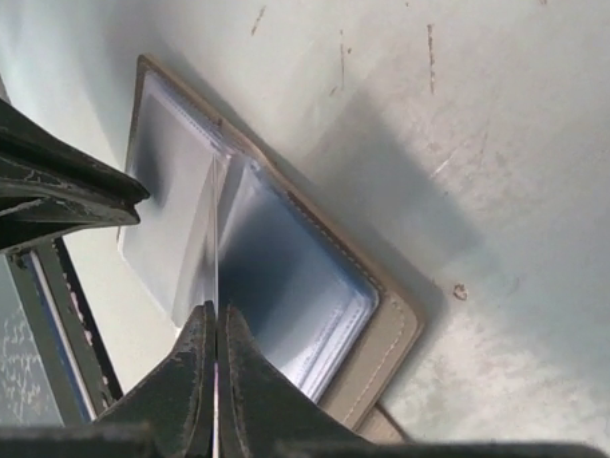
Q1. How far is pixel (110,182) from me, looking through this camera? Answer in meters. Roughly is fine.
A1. approximately 0.23 m

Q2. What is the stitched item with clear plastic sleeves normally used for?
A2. A holder like that is normally used to keep cards or papers together and protected.

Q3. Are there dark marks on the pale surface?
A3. Yes, there are several.

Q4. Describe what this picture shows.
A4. An open tan wallet-like holder with stitched edges and clear plastic sleeves lies on a scuffed pale surface, with dark gripper parts at the left and bottom of the view.

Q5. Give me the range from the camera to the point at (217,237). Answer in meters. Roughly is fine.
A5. approximately 0.21 m

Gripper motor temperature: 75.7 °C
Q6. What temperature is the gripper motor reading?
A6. The gripper motor is reading 75.7 °C.

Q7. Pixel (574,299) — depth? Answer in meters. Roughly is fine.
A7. approximately 0.13 m

